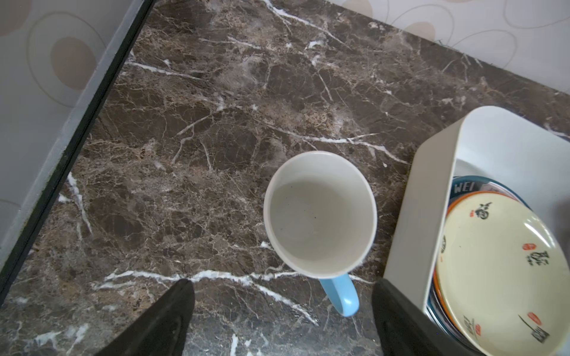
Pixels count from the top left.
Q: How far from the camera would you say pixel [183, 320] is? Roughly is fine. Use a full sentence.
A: The z-distance from the camera to pixel [183, 320] is 8 cm.
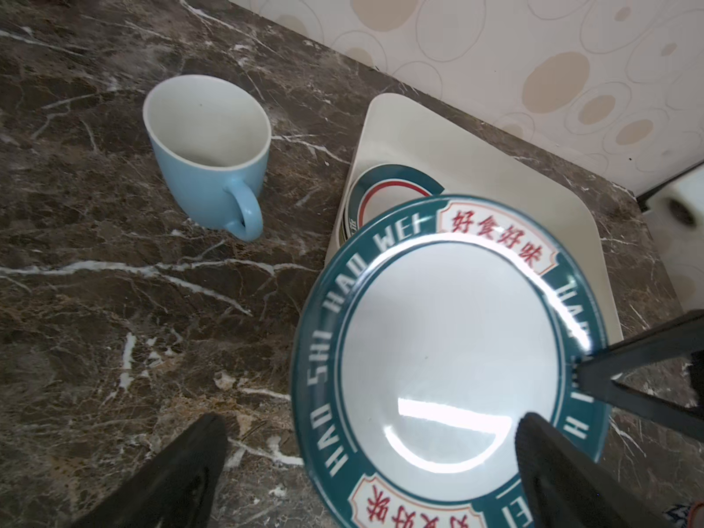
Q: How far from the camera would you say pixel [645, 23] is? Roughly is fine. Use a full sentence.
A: The z-distance from the camera to pixel [645, 23] is 42 cm.
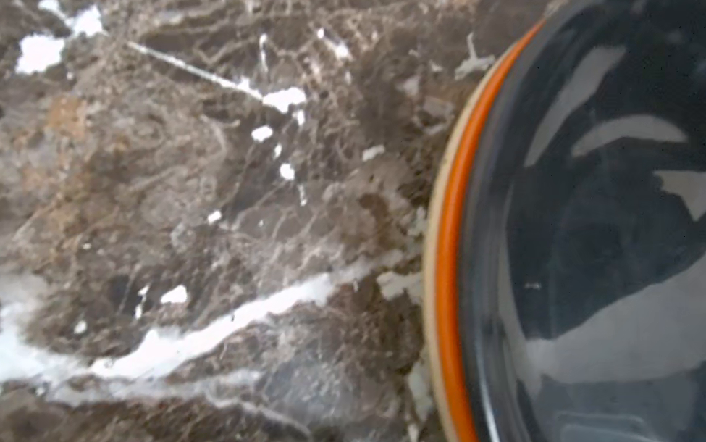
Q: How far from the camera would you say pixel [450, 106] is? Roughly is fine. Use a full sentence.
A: The z-distance from the camera to pixel [450, 106] is 14 cm.
